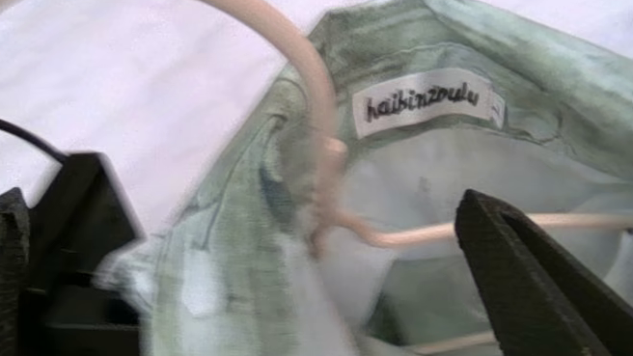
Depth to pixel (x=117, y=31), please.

Seen from the camera, pixel (x=117, y=31) lies at a depth of 63.1 cm.

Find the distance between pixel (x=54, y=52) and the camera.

The estimated depth of pixel (x=54, y=52) from the camera is 64.5 cm.

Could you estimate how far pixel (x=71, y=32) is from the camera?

The photo places pixel (x=71, y=32) at a depth of 65.1 cm.

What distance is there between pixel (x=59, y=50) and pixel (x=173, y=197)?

Taking depth into account, pixel (x=59, y=50) and pixel (x=173, y=197) are 24.6 cm apart.

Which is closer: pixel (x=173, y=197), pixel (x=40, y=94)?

Weighing pixel (x=173, y=197) against pixel (x=40, y=94) for camera distance, the nearer is pixel (x=173, y=197).

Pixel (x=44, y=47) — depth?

In this image, the depth of pixel (x=44, y=47) is roughly 65.3 cm.

